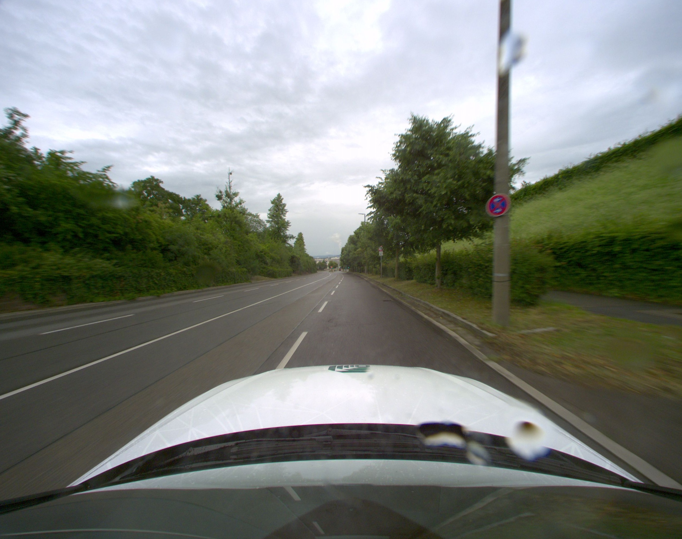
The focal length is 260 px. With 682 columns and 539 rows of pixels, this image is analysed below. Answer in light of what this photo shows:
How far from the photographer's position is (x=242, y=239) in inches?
1331

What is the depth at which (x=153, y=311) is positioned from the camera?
959 centimetres

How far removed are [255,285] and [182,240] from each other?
27.0ft

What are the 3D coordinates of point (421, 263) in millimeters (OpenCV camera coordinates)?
(4445, -293, 14967)

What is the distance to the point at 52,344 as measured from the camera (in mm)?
5357

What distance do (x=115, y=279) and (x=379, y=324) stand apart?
13.4 m

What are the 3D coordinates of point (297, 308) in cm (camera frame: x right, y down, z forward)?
(-188, 158, 999)

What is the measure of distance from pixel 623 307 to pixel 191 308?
42.9 feet

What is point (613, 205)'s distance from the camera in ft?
36.4

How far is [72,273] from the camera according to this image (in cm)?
1052

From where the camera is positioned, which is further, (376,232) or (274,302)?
(376,232)

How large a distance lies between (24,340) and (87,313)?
4151 millimetres

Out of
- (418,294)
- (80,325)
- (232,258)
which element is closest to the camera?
(80,325)

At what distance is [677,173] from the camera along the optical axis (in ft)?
35.4

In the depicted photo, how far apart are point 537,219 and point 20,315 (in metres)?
23.2

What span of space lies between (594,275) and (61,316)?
57.3ft

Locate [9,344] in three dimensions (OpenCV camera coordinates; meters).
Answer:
(-6.89, 1.56, 5.23)

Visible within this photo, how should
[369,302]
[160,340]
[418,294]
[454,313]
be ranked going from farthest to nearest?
1. [369,302]
2. [418,294]
3. [454,313]
4. [160,340]

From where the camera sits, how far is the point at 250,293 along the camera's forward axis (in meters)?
16.5

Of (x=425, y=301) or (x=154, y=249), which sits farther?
(x=154, y=249)

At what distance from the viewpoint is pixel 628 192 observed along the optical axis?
1218 cm

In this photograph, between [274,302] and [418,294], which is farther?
[274,302]

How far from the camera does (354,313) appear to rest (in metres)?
8.59
